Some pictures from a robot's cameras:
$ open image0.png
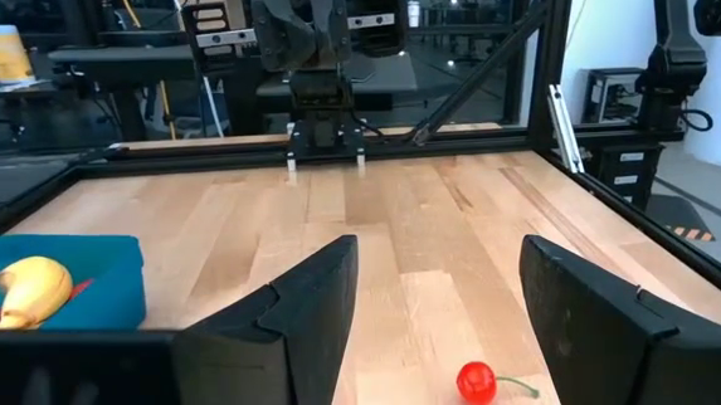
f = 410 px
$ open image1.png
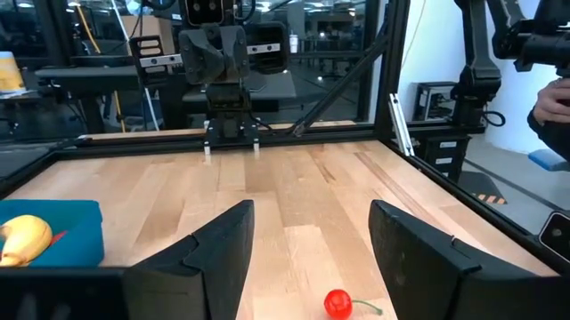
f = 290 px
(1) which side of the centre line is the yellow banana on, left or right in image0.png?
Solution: left
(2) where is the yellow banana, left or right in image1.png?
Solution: left
